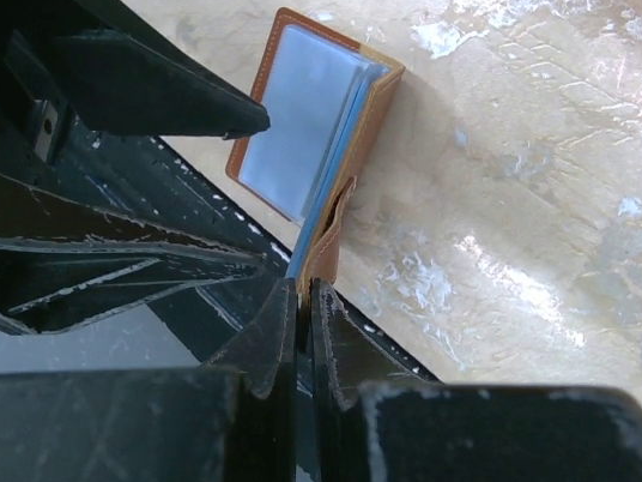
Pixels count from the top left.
the point at column 265, row 74 camera range ... 258 millimeters
distance camera to the point at column 392, row 329 ... 260 millimeters
the point at column 125, row 302 range from camera ... 160 millimeters
